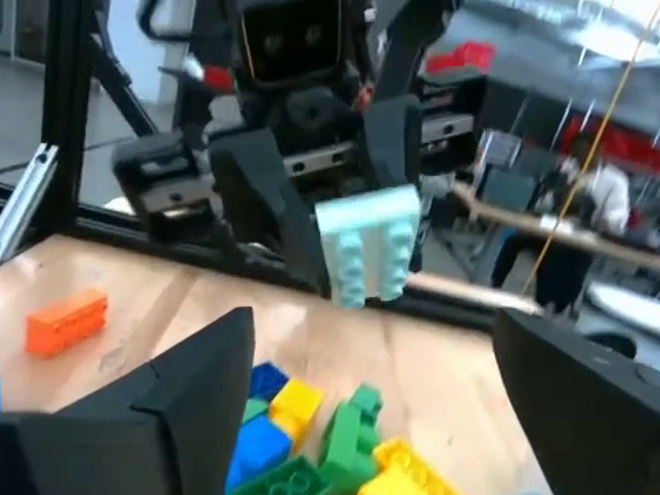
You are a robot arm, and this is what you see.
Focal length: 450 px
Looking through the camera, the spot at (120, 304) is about 17in away.
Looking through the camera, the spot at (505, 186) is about 85in away.
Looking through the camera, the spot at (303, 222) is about 7in away.
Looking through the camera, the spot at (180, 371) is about 3in away.
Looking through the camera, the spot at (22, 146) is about 121in away.
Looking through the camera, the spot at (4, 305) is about 15in away.
